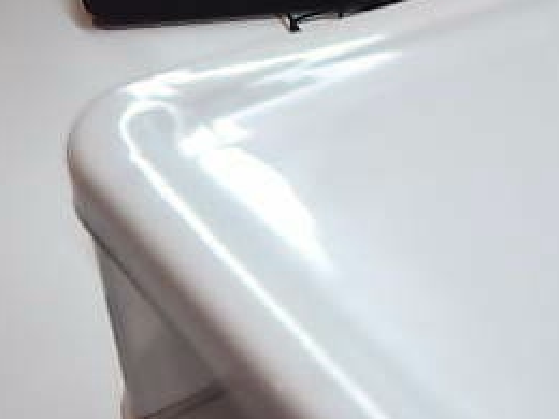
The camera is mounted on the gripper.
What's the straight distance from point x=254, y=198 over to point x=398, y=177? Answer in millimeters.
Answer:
18 millimeters.
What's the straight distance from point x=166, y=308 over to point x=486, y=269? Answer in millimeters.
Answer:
38 millimeters.
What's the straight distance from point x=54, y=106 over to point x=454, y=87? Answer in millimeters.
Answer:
527 millimeters.
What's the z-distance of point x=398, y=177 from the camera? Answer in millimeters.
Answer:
123 millimeters.
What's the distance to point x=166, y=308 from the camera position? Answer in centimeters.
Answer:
11.7 centimeters.
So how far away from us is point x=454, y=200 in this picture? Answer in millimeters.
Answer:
119 millimeters.
